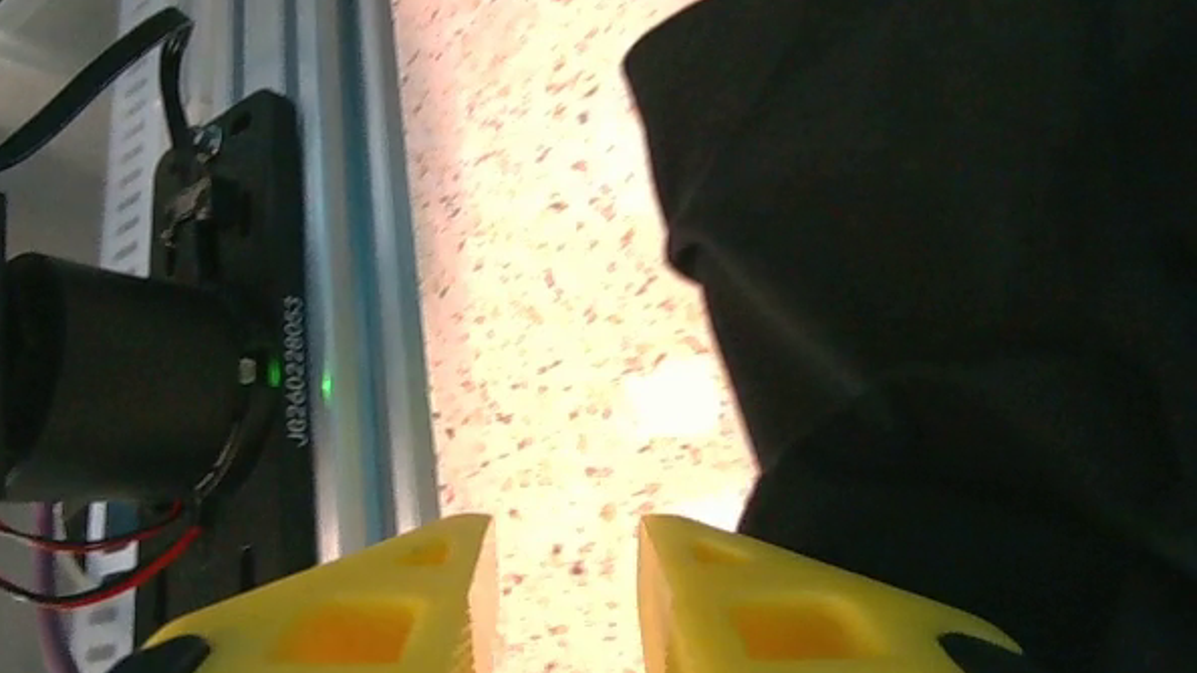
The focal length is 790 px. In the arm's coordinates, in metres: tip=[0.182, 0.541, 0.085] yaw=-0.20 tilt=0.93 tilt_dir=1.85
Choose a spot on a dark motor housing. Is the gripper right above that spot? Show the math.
Dark motor housing: at (89, 373)
Where the gripper would land: (759, 543)
Error right in the image ≈ -0.138 m
Error up in the image ≈ 0.037 m
Image right, in the arm's axes = (cos(yaw), sin(yaw)) = (cos(-0.20), sin(-0.20)) = (0.980, -0.199)
Image up, in the arm's axes = (-sin(yaw), cos(yaw)) = (0.199, 0.980)
Move = error right * image right + error up * image up = -0.138 * (0.980, -0.199) + 0.037 * (0.199, 0.980) = (-0.128, 0.064) m
Goal = tip + move = (0.182, 0.541) + (-0.128, 0.064) = (0.054, 0.605) m
Distance to move = sqrt((-0.128)^2 + 0.064^2) = 0.143 m
Lined up (within 0.02 m)? 0.143 >= 0.02, so no
